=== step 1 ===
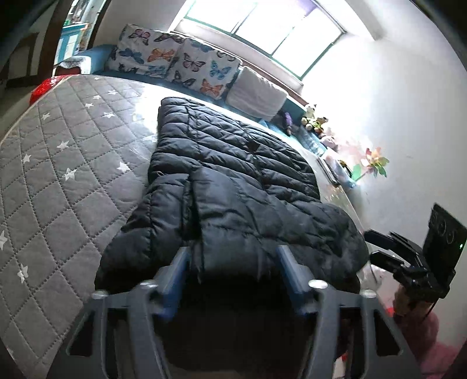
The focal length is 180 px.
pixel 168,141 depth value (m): 0.31
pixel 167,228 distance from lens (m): 0.17
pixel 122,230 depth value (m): 0.17
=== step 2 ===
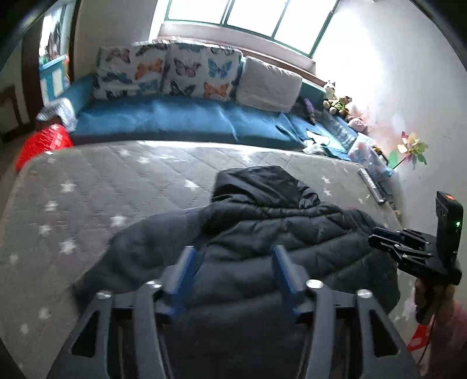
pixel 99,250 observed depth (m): 0.25
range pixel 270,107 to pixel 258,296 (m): 1.97
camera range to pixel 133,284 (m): 0.15
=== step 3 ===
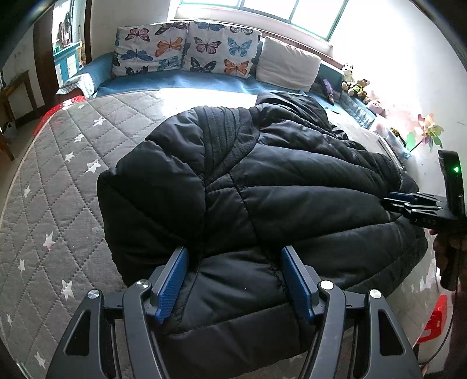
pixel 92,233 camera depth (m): 0.20
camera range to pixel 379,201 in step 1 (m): 1.53
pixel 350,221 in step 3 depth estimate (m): 0.14
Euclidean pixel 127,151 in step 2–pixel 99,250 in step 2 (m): 0.27
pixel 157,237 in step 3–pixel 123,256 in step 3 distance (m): 0.03
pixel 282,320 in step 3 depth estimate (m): 0.09
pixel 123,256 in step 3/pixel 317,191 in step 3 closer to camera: pixel 123,256 in step 3
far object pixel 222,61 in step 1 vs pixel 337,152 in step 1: pixel 337,152 in step 1
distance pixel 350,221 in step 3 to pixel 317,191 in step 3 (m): 0.04
